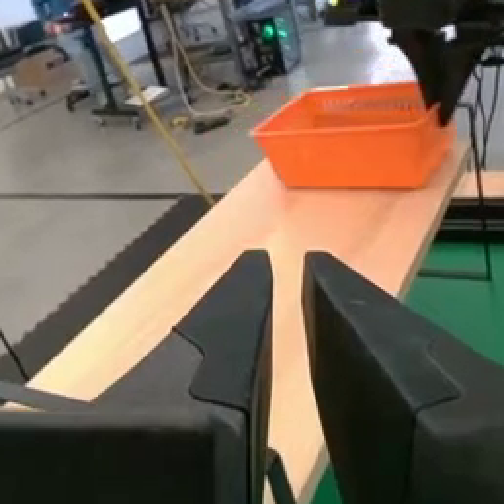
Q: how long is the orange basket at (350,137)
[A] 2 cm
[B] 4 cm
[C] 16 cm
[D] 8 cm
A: C
